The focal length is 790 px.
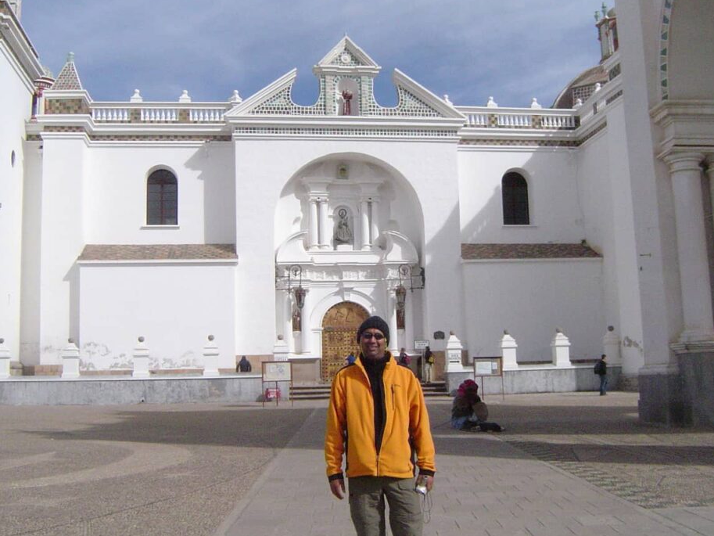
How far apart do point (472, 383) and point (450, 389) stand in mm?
9015

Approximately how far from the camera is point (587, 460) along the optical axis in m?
8.88

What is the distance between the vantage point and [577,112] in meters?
27.1

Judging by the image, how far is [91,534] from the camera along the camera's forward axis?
590 centimetres

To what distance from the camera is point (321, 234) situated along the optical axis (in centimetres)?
2606

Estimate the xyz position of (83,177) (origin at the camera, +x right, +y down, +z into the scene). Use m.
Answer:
(-8.53, -2.83, 24.61)

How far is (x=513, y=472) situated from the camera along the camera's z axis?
27.1ft

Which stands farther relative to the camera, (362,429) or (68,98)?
(68,98)

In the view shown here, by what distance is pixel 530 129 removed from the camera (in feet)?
88.0

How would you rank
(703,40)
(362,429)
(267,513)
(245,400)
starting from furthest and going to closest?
1. (245,400)
2. (703,40)
3. (267,513)
4. (362,429)

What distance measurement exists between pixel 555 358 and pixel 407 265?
5879 millimetres

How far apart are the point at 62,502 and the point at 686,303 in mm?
8903

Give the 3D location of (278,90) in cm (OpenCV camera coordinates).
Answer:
(-249, -564, 2516)

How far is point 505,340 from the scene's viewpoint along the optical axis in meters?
21.6

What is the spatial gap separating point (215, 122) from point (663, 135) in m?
16.6

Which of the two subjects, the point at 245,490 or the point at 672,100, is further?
the point at 672,100

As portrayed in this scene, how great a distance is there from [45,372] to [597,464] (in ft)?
62.7

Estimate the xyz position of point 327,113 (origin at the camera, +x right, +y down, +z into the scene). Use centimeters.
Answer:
(-96, -499, 2551)

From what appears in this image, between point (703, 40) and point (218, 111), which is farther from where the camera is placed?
point (218, 111)

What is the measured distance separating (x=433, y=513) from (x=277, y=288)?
62.9 ft

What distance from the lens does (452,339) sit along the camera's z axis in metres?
21.5

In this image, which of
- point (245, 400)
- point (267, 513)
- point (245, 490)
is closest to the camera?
point (267, 513)

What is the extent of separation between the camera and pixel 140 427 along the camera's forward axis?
553 inches
